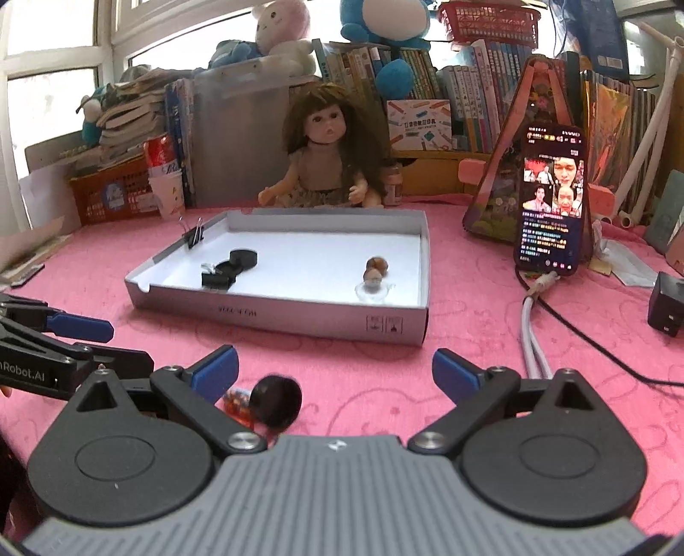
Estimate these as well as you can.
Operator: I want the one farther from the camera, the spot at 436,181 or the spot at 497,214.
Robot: The spot at 436,181 sits farther back.
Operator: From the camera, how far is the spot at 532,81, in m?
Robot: Estimated at 0.272 meters.
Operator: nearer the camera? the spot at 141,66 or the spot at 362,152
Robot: The nearer one is the spot at 362,152.
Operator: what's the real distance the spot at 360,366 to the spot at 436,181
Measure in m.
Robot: ~0.440 meters
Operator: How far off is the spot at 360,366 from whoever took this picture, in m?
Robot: Approximately 0.220 meters.
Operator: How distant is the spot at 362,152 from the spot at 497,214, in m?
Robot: Close to 0.237 meters.
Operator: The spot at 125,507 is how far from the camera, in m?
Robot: 0.031 meters from the camera.
